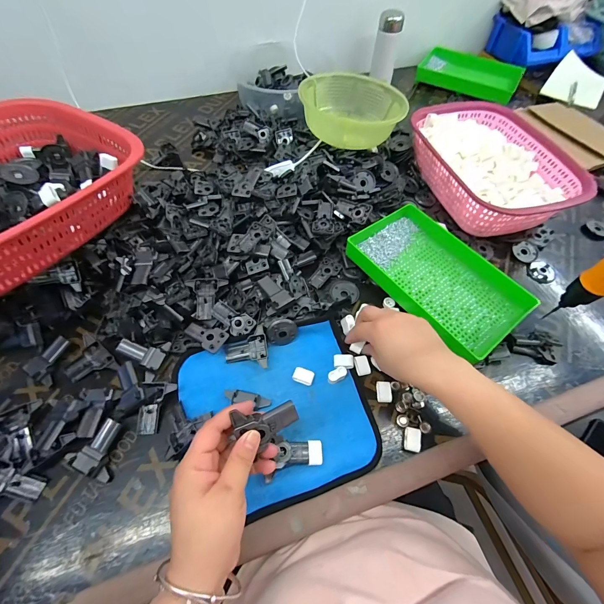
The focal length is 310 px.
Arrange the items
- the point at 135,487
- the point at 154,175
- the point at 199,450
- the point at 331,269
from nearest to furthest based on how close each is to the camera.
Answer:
1. the point at 199,450
2. the point at 135,487
3. the point at 331,269
4. the point at 154,175

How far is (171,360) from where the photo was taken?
419 mm

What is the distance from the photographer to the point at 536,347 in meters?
0.431

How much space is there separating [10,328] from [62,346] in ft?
0.239

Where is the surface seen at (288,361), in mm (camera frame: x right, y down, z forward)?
(-18, 80, 426)

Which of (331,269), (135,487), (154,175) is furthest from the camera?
(154,175)

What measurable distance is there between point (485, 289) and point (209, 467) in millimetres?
440

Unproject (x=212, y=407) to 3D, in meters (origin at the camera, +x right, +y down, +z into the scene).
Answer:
(-0.111, 0.131, 0.388)

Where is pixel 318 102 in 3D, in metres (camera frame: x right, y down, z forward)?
(0.034, -0.403, 0.635)

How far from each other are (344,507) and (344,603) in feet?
0.275

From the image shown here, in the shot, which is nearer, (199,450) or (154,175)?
(199,450)

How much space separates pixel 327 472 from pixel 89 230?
1.408 feet

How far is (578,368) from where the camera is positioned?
42.4 cm

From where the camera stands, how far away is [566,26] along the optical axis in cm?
81.1

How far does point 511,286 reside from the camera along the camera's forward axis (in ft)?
1.495

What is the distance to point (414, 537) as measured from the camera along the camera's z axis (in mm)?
315

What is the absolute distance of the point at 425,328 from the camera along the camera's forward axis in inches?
14.53

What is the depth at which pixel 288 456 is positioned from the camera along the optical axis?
1.125ft

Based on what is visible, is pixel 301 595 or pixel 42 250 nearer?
pixel 301 595

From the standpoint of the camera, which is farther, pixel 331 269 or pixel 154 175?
pixel 154 175

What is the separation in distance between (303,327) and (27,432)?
34.5 centimetres

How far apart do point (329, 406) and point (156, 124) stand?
72.9cm

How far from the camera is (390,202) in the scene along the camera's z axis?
20.62 inches
